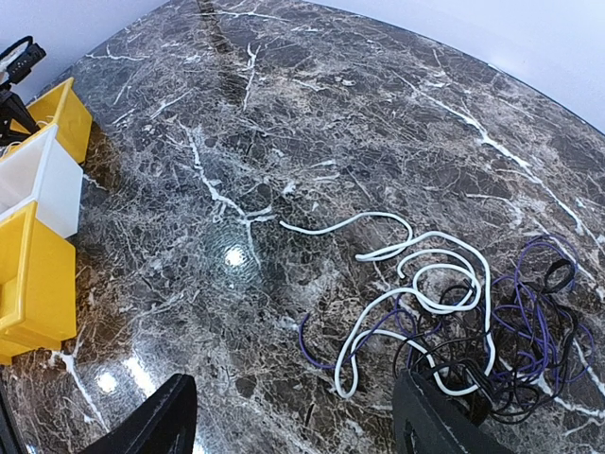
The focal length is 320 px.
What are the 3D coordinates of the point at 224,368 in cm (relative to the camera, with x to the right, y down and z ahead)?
(-5.1, 10.3, 21.9)

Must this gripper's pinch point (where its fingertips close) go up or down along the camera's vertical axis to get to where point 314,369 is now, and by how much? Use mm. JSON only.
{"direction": "down", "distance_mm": 46}

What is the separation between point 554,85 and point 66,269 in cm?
62.6

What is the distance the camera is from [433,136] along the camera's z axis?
0.29m

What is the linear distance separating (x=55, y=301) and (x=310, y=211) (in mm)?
246

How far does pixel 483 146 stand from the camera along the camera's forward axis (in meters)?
0.28

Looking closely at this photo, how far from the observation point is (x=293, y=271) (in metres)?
0.25

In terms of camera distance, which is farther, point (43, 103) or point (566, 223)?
point (43, 103)

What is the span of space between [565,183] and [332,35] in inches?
14.37

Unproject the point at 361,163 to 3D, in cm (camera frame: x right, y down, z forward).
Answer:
(6.3, -5.9, 29.1)

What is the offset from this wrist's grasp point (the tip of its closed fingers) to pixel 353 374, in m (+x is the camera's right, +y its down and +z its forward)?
(0.040, 0.048, 0.110)

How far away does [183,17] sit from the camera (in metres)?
0.57

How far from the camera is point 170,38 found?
0.52 meters

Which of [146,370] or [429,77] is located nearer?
[146,370]

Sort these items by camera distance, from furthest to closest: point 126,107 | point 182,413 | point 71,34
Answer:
point 71,34
point 126,107
point 182,413

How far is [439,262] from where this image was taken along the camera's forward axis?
23.2 centimetres

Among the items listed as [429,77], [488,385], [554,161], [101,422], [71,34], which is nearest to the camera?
[488,385]

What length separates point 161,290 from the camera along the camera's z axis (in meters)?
0.26

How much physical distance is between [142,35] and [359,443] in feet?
2.54

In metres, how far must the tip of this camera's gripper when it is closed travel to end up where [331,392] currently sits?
0.12

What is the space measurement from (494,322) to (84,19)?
3.167ft

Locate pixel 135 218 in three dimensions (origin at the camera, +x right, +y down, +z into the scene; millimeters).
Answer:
(-160, -10, 303)

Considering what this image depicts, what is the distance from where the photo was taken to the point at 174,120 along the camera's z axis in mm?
371

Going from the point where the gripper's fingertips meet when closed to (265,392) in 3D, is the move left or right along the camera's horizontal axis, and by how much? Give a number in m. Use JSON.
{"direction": "left", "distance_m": 0.020}

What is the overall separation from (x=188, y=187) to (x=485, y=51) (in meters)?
0.44

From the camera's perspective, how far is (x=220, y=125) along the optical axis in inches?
13.75

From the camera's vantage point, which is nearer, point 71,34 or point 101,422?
point 101,422
